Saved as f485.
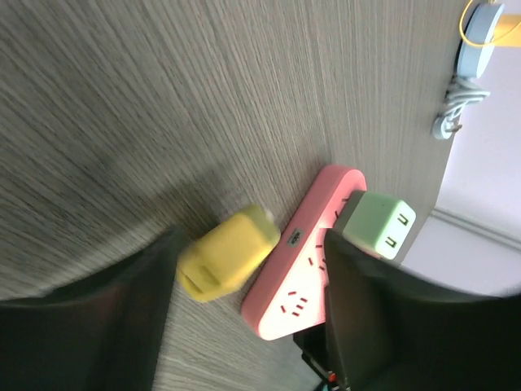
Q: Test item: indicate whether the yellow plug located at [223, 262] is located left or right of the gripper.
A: Left
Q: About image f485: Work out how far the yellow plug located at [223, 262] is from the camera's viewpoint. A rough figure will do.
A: Approx. 154 mm
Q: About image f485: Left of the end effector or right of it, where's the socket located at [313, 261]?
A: Right
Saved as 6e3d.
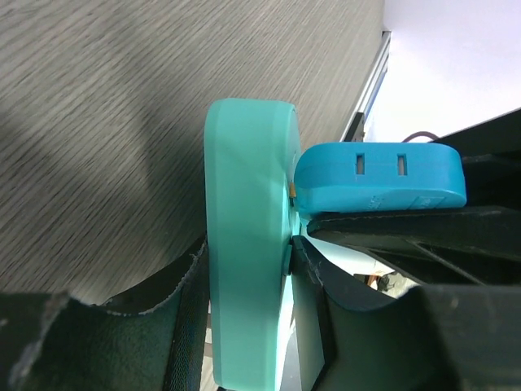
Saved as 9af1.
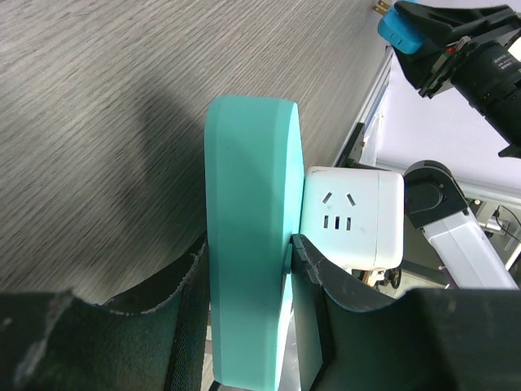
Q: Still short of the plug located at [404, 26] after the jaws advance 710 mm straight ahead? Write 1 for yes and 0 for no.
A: 0
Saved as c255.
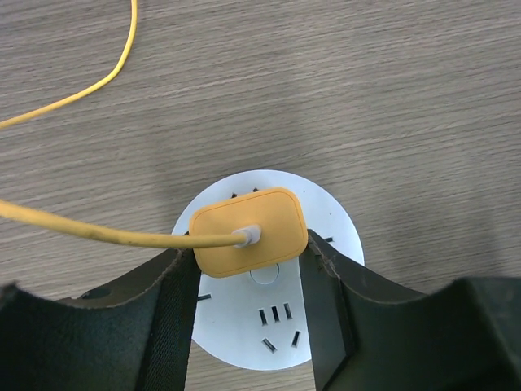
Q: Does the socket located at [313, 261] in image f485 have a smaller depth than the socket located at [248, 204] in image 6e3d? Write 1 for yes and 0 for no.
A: 0
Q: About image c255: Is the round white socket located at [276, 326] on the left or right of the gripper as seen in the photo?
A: Right
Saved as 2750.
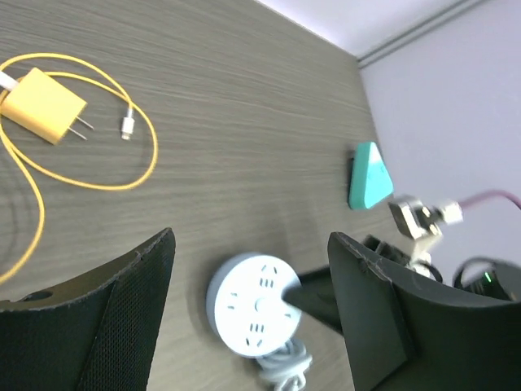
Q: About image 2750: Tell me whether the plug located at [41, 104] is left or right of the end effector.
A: Left
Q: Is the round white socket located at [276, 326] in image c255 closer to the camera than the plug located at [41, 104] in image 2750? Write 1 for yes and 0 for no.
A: 1
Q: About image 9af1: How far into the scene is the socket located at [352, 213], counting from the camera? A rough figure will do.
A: Approx. 183 mm
